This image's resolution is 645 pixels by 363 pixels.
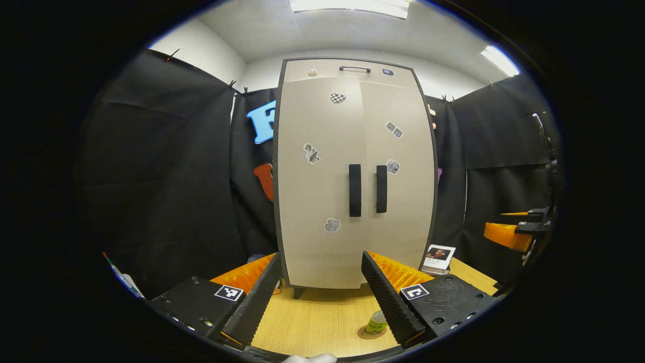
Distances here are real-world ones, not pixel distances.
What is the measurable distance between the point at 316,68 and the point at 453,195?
1.27m

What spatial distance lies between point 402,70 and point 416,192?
525 millimetres

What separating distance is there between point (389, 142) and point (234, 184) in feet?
3.40

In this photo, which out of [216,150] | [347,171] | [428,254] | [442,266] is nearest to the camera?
[347,171]

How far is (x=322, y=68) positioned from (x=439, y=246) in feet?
3.39

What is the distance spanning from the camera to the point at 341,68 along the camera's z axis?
0.41 m

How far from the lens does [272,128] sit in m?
1.04

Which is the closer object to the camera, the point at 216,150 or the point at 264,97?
the point at 216,150

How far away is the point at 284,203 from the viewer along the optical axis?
0.41 metres

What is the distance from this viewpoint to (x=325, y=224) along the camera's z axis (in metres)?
0.40

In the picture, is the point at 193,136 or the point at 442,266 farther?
the point at 193,136

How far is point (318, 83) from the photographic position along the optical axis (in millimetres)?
382

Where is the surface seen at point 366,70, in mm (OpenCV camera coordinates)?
(141, -448, 416)

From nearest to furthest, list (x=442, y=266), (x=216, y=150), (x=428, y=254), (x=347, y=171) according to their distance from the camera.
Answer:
1. (x=347, y=171)
2. (x=442, y=266)
3. (x=428, y=254)
4. (x=216, y=150)

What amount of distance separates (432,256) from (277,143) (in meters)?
0.81

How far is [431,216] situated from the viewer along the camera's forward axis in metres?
0.44

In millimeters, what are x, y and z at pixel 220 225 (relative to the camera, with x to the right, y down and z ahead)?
(-691, 302, 879)

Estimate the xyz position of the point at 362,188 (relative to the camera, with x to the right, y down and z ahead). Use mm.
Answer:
(85, 11, 376)

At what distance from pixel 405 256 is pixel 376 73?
2.331 feet

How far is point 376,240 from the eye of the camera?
435mm

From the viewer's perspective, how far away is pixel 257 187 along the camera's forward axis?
1.06 meters

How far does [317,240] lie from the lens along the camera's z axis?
0.40 m

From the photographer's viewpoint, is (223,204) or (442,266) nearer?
(442,266)
